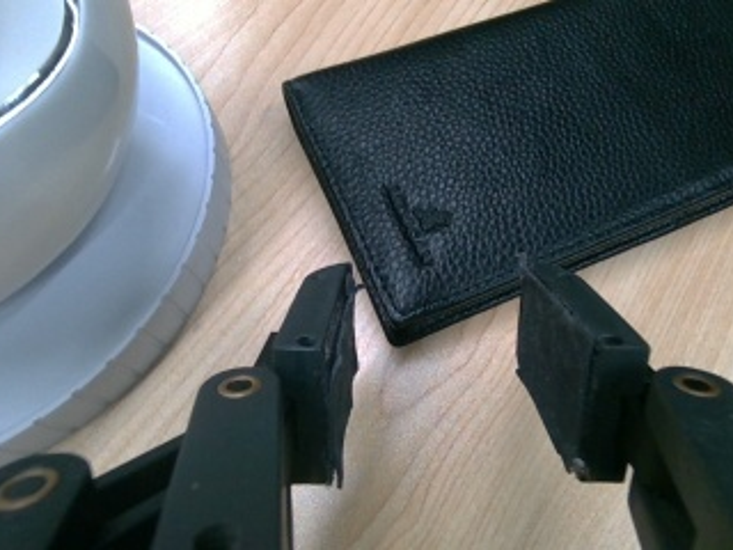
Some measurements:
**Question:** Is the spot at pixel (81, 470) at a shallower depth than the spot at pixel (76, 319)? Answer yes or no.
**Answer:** Yes.

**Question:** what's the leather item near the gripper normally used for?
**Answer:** Carrying cash and cards.

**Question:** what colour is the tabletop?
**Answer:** The tabletop is a light wood brown.

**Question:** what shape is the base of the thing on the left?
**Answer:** The base is round, like a flat disc.

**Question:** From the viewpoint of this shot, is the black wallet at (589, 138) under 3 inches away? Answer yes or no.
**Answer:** No.

